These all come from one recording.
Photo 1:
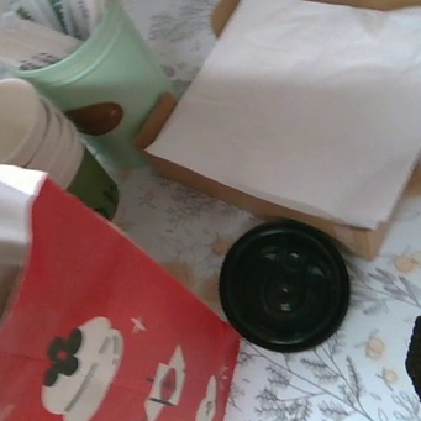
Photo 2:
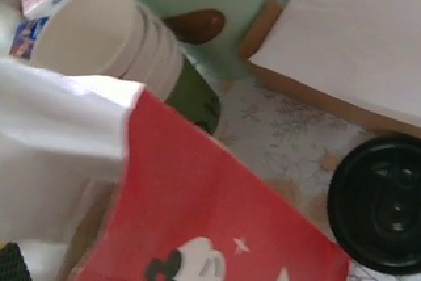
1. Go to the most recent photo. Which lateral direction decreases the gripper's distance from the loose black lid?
Right
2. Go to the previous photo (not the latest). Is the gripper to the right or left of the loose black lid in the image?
Left
